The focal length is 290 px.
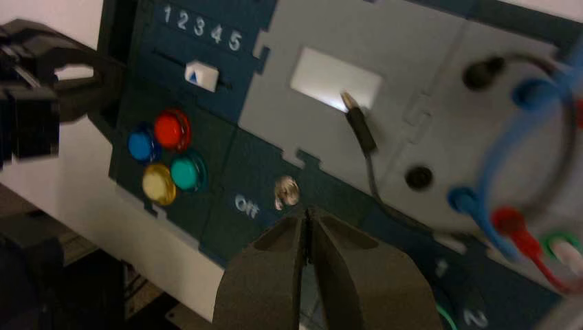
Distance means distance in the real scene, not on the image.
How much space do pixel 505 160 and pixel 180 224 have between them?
218mm

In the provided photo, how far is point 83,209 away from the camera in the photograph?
16.86 inches

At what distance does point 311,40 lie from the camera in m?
0.17

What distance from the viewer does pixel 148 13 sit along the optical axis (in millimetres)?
207

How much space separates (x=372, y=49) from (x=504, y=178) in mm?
92

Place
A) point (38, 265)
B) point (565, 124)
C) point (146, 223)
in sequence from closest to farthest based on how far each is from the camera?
point (565, 124)
point (38, 265)
point (146, 223)

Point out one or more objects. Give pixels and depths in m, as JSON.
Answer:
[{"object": "black plug lead", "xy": [360, 130], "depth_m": 0.142}]

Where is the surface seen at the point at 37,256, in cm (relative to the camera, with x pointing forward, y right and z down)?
(29.6, -25.8, 9.3)

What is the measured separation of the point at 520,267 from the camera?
145 millimetres

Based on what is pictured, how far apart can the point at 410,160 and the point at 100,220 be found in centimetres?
43.1

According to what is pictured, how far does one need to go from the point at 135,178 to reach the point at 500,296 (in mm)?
264

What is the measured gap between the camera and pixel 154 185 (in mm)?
225

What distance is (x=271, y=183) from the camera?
193mm

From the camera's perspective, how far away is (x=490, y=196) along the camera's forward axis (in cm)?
14.5

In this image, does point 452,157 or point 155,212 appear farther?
point 155,212

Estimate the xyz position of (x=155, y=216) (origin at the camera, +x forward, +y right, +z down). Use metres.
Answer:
(0.244, -0.113, 0.043)

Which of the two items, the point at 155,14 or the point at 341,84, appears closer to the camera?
the point at 341,84

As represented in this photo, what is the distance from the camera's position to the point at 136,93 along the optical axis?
0.741ft
